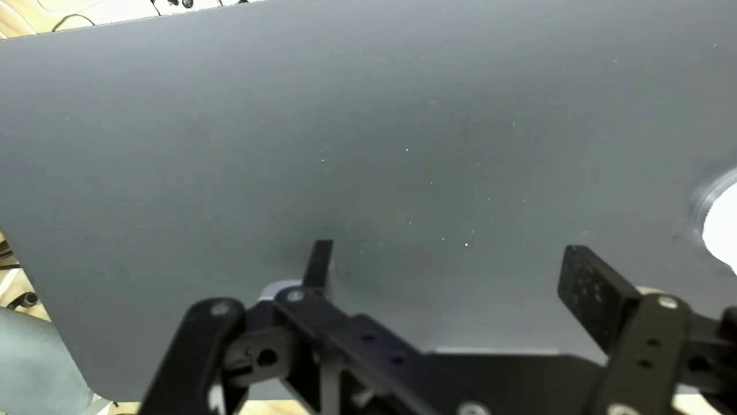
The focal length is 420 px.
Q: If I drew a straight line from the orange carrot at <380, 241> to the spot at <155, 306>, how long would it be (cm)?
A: Not in this picture
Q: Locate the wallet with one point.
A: Can't see any wallet
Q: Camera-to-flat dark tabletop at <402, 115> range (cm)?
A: 56.7
